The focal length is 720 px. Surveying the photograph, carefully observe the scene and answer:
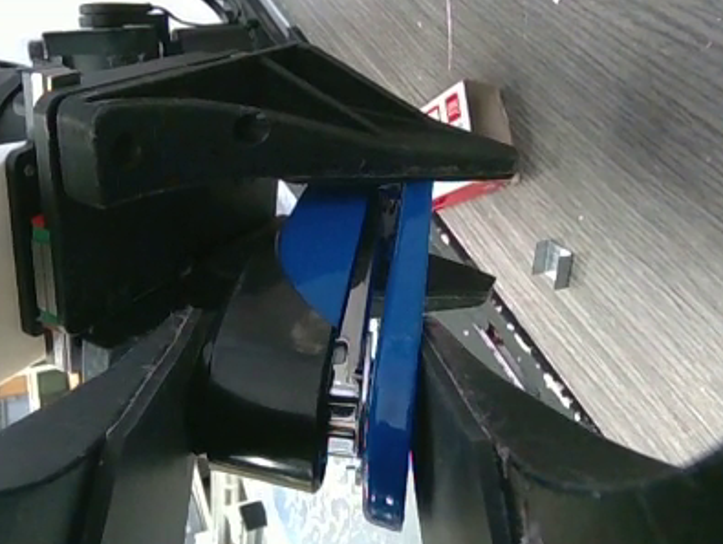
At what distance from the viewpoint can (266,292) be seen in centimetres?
14.5

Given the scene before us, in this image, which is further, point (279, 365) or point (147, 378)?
point (279, 365)

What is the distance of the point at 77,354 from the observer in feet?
0.590

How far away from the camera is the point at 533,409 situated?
0.307ft

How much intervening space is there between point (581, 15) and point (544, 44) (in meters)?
0.020

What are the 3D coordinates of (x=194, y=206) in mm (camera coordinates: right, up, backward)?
(-47, 19, -202)

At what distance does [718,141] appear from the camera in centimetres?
18.8

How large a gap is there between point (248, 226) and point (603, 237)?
0.113 meters

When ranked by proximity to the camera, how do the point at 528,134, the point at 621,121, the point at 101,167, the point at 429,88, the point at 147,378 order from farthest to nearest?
the point at 429,88 → the point at 528,134 → the point at 621,121 → the point at 101,167 → the point at 147,378

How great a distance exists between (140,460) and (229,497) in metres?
0.839

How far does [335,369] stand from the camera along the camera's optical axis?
0.442 feet

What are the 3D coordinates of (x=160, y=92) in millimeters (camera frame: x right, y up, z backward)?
(-48, 43, -166)

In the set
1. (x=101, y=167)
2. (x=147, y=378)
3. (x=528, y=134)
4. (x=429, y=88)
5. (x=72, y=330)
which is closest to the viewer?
(x=147, y=378)

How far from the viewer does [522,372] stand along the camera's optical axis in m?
0.288

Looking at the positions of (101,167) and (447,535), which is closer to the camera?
(447,535)

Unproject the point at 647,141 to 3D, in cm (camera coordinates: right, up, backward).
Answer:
(8.2, 3.7, -21.0)

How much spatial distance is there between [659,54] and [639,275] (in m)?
0.065

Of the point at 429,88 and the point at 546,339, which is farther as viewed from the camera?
the point at 429,88

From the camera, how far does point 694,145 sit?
195 mm

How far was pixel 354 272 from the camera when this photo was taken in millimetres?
155

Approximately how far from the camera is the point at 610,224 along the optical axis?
229 millimetres

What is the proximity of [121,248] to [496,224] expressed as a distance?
0.157m
